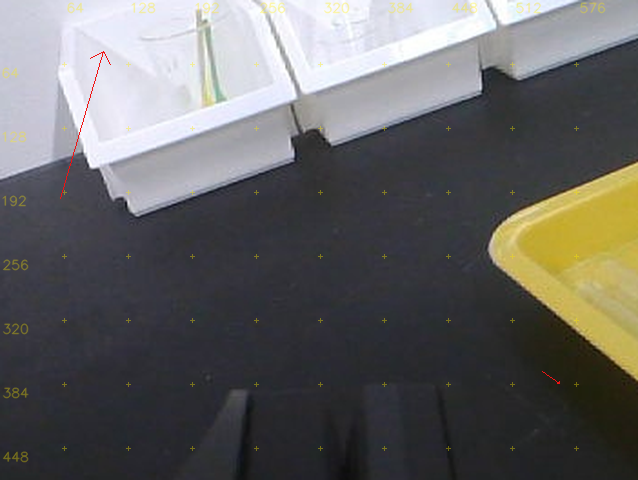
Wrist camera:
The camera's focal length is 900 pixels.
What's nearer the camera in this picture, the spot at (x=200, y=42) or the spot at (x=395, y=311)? the spot at (x=395, y=311)
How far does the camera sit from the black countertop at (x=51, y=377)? 51.1 centimetres
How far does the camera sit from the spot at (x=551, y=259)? 44.6 centimetres
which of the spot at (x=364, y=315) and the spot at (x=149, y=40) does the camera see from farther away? the spot at (x=149, y=40)
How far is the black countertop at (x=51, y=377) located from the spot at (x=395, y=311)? 19.9 centimetres
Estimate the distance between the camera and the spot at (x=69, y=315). 57.0 centimetres
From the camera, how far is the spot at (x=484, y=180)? 57.7 centimetres
